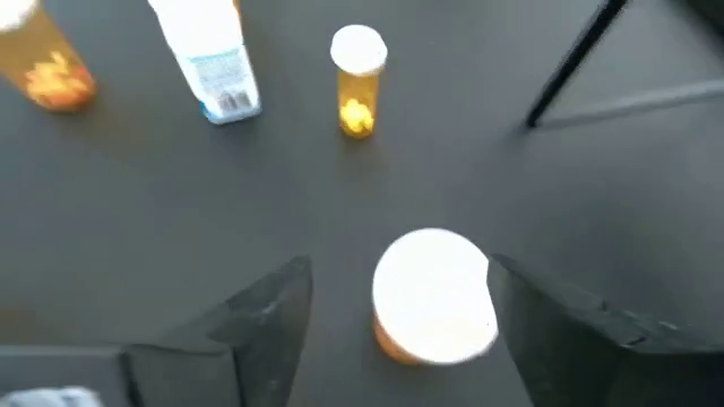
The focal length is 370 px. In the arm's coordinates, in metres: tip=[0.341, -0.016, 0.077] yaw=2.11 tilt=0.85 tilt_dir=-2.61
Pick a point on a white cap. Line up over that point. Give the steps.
White cap: pixel (431, 295)
Spot straight below the gripper: (393, 286)
Gap right in the picture ≈ 0.013 m
Gap up in the picture ≈ -0.003 m
Picture right, in the arm's axes = (cos(yaw), sin(yaw)) = (cos(2.11), sin(2.11)) = (-0.513, 0.858)
Picture up, in the arm's axes = (-sin(yaw), cos(yaw)) = (-0.858, -0.513)
Move = gap right × picture right + gap up × picture up = 0.013 × (-0.513, 0.858) + (-0.003) × (-0.858, -0.513) = (-0.004, 0.013) m
Goal = tip + move = (0.341, -0.016) + (-0.004, 0.013) = (0.337, -0.003) m
Length of the move = √((-0.004)² + 0.013²) = 0.014 m
Lined up before moving (within 0.02 m)? 0.014 < 0.02, so yes
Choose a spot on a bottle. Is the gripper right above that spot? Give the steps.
Bottle: pixel (199, 23)
Spot straight below the gripper: (393, 286)
Gap right in the picture ≈ -0.095 m
Gap up in the picture ≈ 0.134 m
Picture right, in the arm's axes = (cos(yaw), sin(yaw)) = (cos(2.11), sin(2.11)) = (-0.513, 0.858)
Picture up, in the arm's axes = (-sin(yaw), cos(yaw)) = (-0.858, -0.513)
Move = gap right × picture right + gap up × picture up = -0.095 × (-0.513, 0.858) + 0.134 × (-0.858, -0.513) = (-0.066, -0.150) m
Goal = tip + move = (0.341, -0.016) + (-0.066, -0.150) = (0.275, -0.166) m
Length of the move = √((-0.066)² + (-0.150)²) = 0.164 m
Lined up (within 0.02 m)? 0.164 ≥ 0.02, so no
